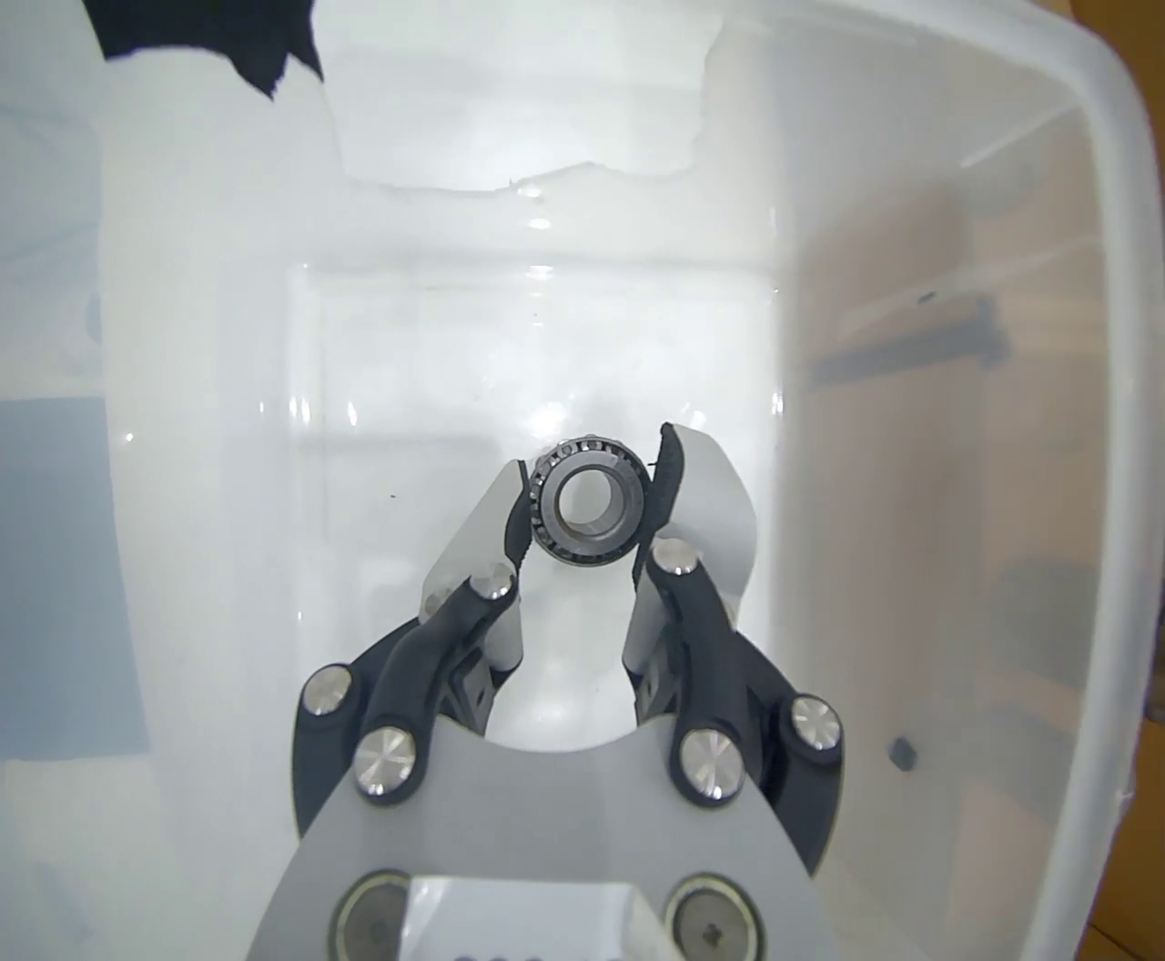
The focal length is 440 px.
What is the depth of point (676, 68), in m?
0.149
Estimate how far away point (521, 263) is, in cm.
14.1
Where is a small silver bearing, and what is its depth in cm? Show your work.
Position in the image: (592, 541)
Opposite edges: (573, 564), (598, 437)
Apparent size = √((598 − 573)² + (564 − 437)²) = 129 px
Actual size ≈ 3.7 cm
Distance from the camera = focal length × actual size / apparent size = 440 × 3.7 / 129 = 12.6 cm
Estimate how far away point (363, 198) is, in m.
0.134
